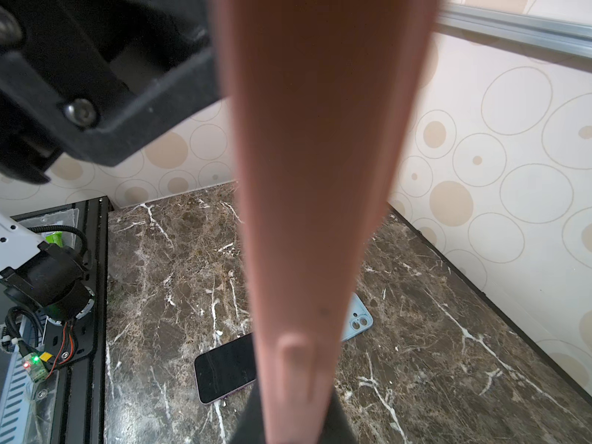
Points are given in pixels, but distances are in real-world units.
### Measure the straight-line distance from pixel x=419, y=173 to pixel x=550, y=60.
~0.303 meters

### Find the depth of pixel x=67, y=370.
~0.392 meters

### What's the camera-distance offset of pixel x=419, y=173 beyond pixel x=447, y=364?
~0.213 meters

